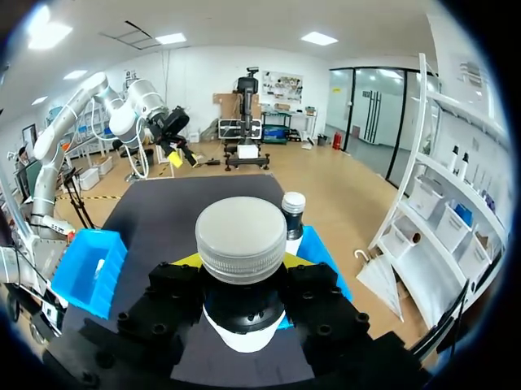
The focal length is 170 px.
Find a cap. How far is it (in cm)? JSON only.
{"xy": [241, 237], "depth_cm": 7.5}
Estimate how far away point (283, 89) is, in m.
3.96
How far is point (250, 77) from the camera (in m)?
2.15
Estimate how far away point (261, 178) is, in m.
0.78
